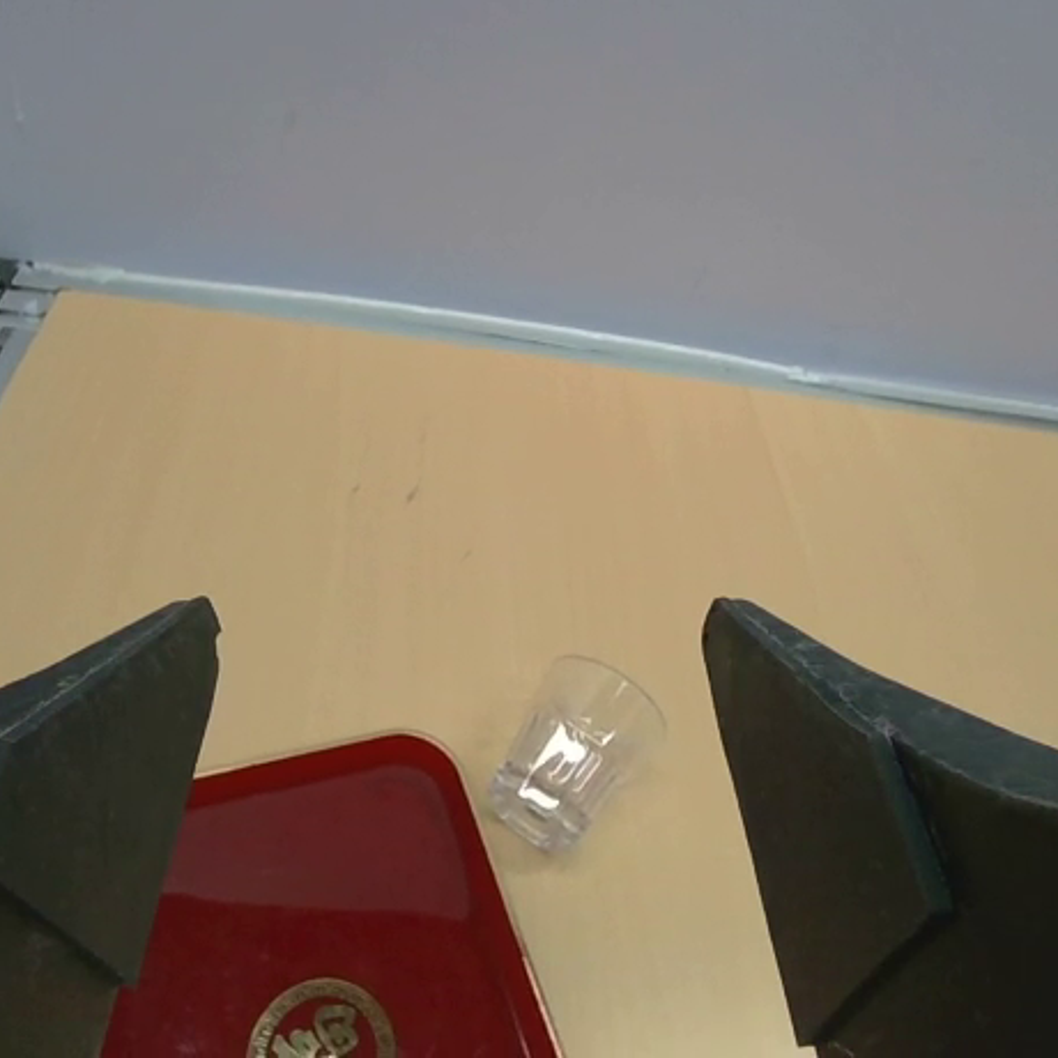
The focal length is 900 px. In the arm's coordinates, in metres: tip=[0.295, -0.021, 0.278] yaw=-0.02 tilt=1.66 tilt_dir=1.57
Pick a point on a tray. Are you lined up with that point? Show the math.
Tray: pixel (334, 921)
Spot straight below the gripper: (356, 1051)
Offset right in the picture ~ -0.014 m
Offset up in the picture ~ 0.048 m
Picture right, in the arm's axes = (cos(yaw), sin(yaw)) = (cos(-0.02), sin(-0.02)) = (1.000, -0.020)
Picture up, in the arm's axes = (-sin(yaw), cos(yaw)) = (0.020, 1.000)
Move = offset right * picture right + offset up * picture up = -0.014 * (1.000, -0.020) + 0.048 * (0.020, 1.000) = (-0.013, 0.048) m
Target = tip + move = (0.295, -0.021) + (-0.013, 0.048) = (0.282, 0.027) m
Distance to move = sqrt((-0.013)**2 + 0.048**2) = 0.050 m
Lined up (within 0.02 m)? 0.050 >= 0.02, so no
